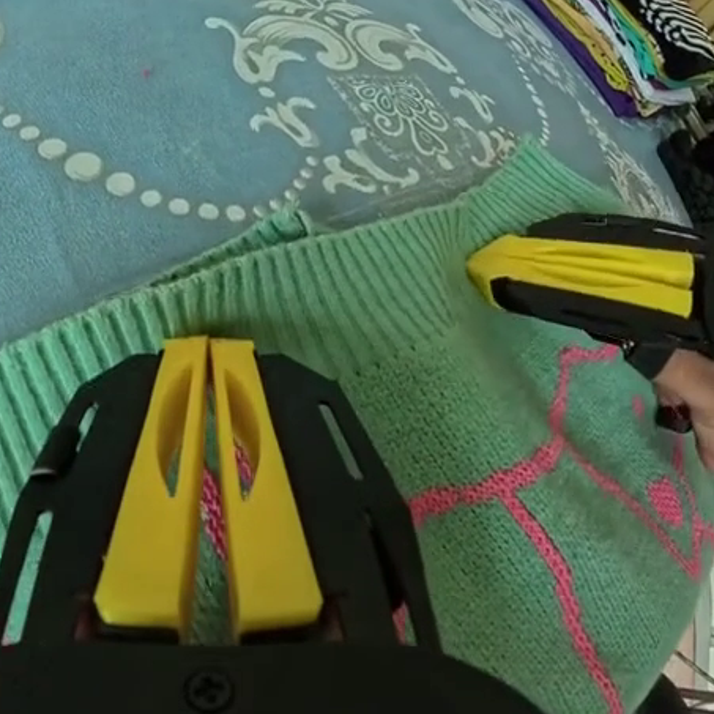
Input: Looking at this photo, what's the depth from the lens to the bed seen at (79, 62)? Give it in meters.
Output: about 0.228 meters
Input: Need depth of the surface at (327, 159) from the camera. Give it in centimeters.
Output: about 30.8 centimeters
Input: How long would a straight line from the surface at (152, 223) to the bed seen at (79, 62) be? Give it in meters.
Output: about 0.150 meters
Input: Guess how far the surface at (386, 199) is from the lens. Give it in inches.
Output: about 12.9 inches
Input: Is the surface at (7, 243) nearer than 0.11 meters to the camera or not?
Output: no
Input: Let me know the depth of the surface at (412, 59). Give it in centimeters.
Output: about 41.9 centimeters
